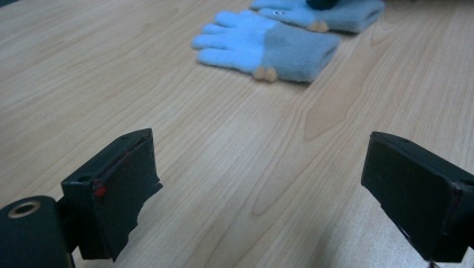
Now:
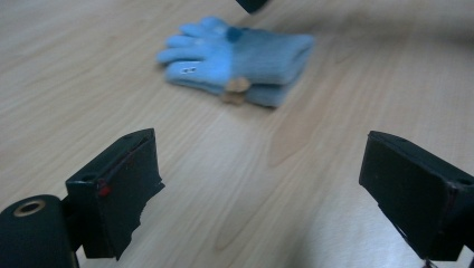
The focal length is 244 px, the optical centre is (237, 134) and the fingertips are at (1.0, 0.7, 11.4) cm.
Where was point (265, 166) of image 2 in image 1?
[301, 140]
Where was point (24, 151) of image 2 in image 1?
[68, 122]
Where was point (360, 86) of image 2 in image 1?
[398, 66]
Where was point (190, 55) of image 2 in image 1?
[220, 44]
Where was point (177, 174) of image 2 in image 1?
[212, 146]
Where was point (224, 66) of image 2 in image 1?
[254, 55]
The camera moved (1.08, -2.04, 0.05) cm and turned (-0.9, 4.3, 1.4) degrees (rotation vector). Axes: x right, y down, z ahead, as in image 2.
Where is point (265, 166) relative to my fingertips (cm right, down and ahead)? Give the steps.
In image 1: (301, 140)
Lens distortion: small
Without the rotation = (301, 140) rotated by (0.9, -4.3, -1.4) degrees = (282, 135)
Parallax in y = 135 - 166 = -31 px
Pixels from centre = 135 - 134 = 1 px
Depth = (focal length * move down - pixels from centre * move ahead) / parallax = (244 * (-2.04) - 1 * 0.05) / (-31) = (-497.76 - 0.05) / (-31) = -497.81 / (-31) = 16.1 cm
Right of the camera = (x - centre x) * depth / focal length = (265 - 237) * 16.1 / 244 = 1.8 cm
Down from the camera = (y - centre y) * depth / focal length = (166 - 134) * 16.1 / 244 = 2.1 cm
From the fingertips = (right, down, depth) - fingertips = (1.8, 2.1, 16.1) - (1.0, 0.7, 11.4) = (0.8, 1.4, 4.7) cm
Would the fingertips close on that exact spot? no
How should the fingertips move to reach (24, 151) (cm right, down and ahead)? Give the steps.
In image 1: (68, 122)
Lens distortion: small
Without the rotation = (68, 122) rotated by (0.9, -4.3, -1.4) degrees = (39, 122)
Parallax in y = 122 - 151 = -29 px
Pixels from centre = 122 - 134 = -12 px
Depth = (focal length * move down - pixels from centre * move ahead) / parallax = (244 * (-2.04) - (-12) * 0.05) / (-29) = (-497.76 - (-0.6)) / (-29) = -497.16 / (-29) = 17.1 cm
Right of the camera: about -15.1 cm
Down from the camera: about 1.2 cm
From the fingertips = (right, down, depth) - fingertips = (-15.1, 1.2, 17.1) - (1.0, 0.7, 11.4) = (-16.1, 0.5, 5.7) cm
Would the fingertips close on that exact spot? no
